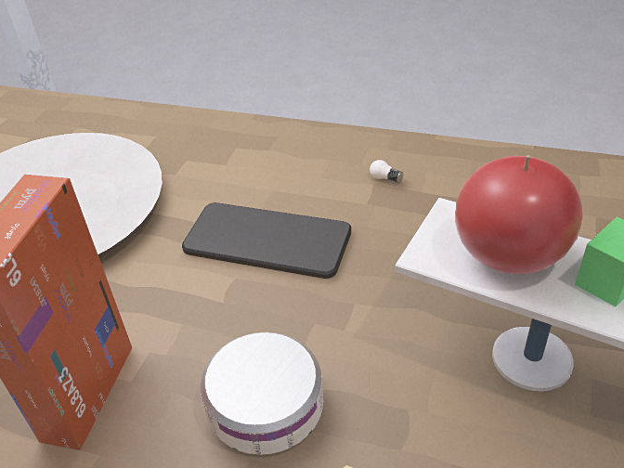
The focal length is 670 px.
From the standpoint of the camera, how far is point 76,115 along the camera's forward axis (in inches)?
31.82

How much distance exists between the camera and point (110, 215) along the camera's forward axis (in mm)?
652

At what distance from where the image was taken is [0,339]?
1.266ft

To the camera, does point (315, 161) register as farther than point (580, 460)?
Yes

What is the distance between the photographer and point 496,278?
43.7 centimetres

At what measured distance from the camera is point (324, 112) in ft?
6.380

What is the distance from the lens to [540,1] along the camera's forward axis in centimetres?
241.0

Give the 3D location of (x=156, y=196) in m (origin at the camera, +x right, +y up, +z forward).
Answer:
(-0.153, 0.037, 0.646)

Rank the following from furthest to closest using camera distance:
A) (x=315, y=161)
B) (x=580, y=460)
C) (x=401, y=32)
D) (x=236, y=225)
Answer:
(x=401, y=32), (x=315, y=161), (x=236, y=225), (x=580, y=460)

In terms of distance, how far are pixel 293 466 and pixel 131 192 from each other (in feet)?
1.126

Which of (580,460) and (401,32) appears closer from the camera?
(580,460)

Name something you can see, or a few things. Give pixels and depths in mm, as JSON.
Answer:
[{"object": "block", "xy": [616, 261], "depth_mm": 396}, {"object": "phone", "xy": [268, 240], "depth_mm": 606}, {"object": "can", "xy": [263, 393], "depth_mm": 451}]

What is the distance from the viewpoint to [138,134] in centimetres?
76.8

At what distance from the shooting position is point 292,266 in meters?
0.579

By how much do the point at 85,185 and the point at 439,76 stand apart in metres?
1.565

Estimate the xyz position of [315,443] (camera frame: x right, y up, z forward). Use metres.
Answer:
(0.002, -0.144, 0.460)

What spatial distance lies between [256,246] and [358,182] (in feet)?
0.454

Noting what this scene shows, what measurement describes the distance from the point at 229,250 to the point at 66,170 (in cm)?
24.1
